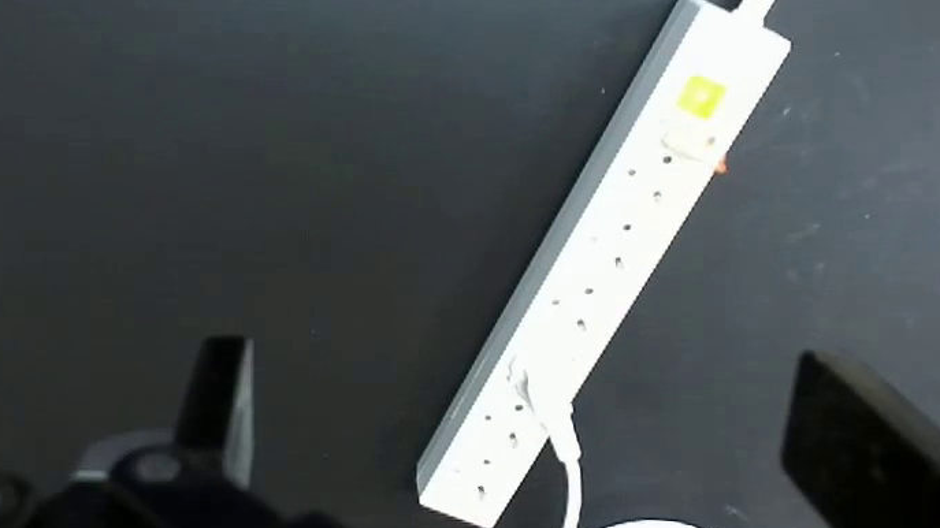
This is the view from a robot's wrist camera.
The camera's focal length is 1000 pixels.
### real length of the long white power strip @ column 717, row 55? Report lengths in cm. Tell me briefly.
Somewhere around 32.3 centimetres.

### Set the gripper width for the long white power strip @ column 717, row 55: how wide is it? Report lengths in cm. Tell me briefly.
I'd put it at 6.0 centimetres.

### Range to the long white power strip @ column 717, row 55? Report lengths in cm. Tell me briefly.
About 49.5 centimetres.

